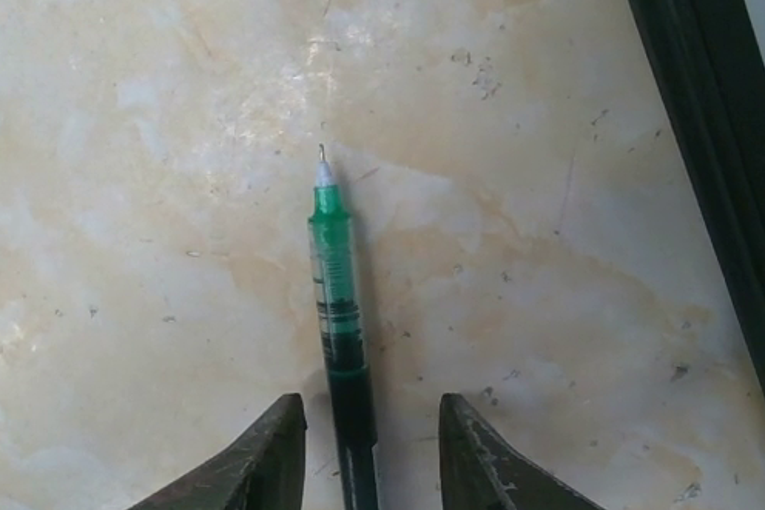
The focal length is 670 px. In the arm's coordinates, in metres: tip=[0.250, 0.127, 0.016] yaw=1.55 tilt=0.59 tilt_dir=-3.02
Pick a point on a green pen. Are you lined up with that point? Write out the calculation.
Green pen: pixel (329, 222)
Spot straight below the gripper: (372, 404)
Error right in the picture ≈ -0.009 m
Error up in the picture ≈ 0.041 m
Picture right, in the arm's axes = (cos(yaw), sin(yaw)) = (cos(1.55), sin(1.55)) = (0.021, 1.000)
Picture up, in the arm's axes = (-sin(yaw), cos(yaw)) = (-1.000, 0.021)
Move = error right × picture right + error up × picture up = -0.009 × (0.021, 1.000) + 0.041 × (-1.000, 0.021) = (-0.041, -0.008) m
New position = tip + move = (0.250, 0.127) + (-0.041, -0.008) = (0.209, 0.119) m
Length of the move = √((-0.041)² + (-0.008)²) = 0.042 m
Lined up (within 0.02 m)? 0.042 ≥ 0.02, so no
